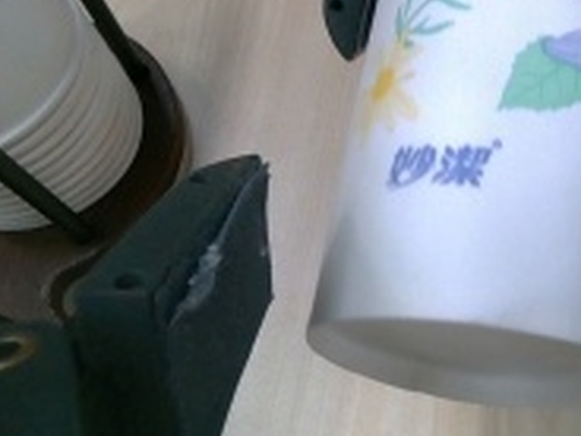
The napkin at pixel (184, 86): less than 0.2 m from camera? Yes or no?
I can't find the napkin in this picture.
Depth to pixel (165, 358), please. Give it in m.
Pixel (165, 358) lies at roughly 0.071 m from the camera.
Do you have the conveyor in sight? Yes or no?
no
